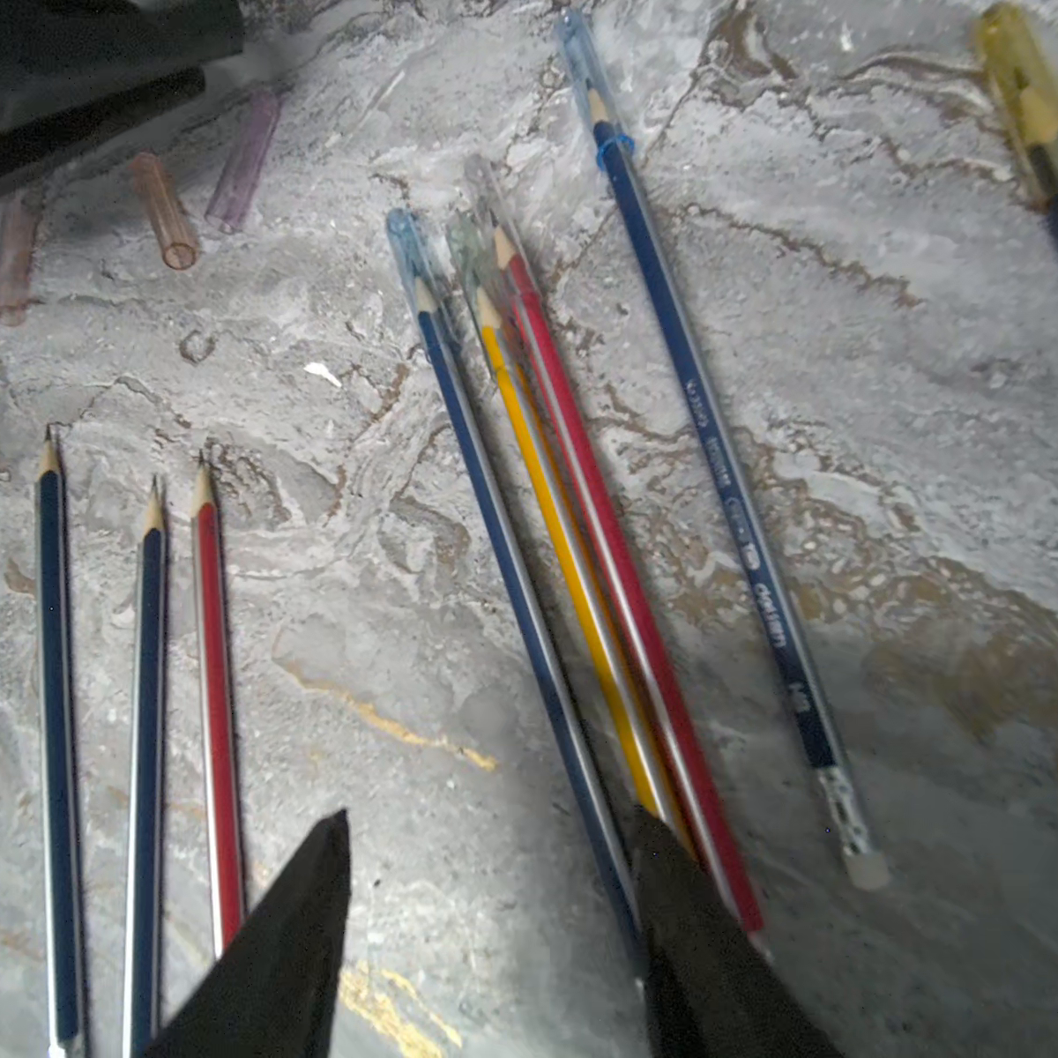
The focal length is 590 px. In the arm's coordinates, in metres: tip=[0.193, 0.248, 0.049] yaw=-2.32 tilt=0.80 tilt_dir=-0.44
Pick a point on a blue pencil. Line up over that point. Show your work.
Blue pencil: pixel (865, 861)
Where the gripper would land: (551, 815)
Gap right in the image ≈ 0.060 m
Gap up in the image ≈ -0.003 m
Image right, in the arm's axes = (cos(yaw), sin(yaw)) = (cos(-2.32), sin(-2.32)) = (-0.681, -0.732)
Image up, in the arm's axes = (-sin(yaw), cos(yaw)) = (0.732, -0.681)
Move = gap right × image right + gap up × image up = 0.060 × (-0.681, -0.732) + (-0.003) × (0.732, -0.681) = (-0.043, -0.042) m
Goal = tip + move = (0.193, 0.248) + (-0.043, -0.042) = (0.150, 0.206) m
Length of the move = √((-0.043)² + (-0.042)²) = 0.060 m
Already lined up (within 0.02 m)? 0.060 ≥ 0.02, so no
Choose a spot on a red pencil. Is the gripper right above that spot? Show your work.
Red pencil: pixel (206, 523)
Where the gripper would land: (551, 815)
Gap right in the image ≈ -0.099 m
Gap up in the image ≈ 0.068 m
Image right, in the arm's axes = (cos(yaw), sin(yaw)) = (cos(-2.32), sin(-2.32)) = (-0.681, -0.732)
Image up, in the arm's axes = (-sin(yaw), cos(yaw)) = (0.732, -0.681)
Move = gap right × image right + gap up × image up = -0.099 × (-0.681, -0.732) + 0.068 × (0.732, -0.681) = (0.117, 0.026) m
Goal = tip + move = (0.193, 0.248) + (0.117, 0.026) = (0.310, 0.274) m
Length of the move = √(0.117² + 0.026²) = 0.120 m
Lined up (within 0.02 m)? 0.120 ≥ 0.02, so no
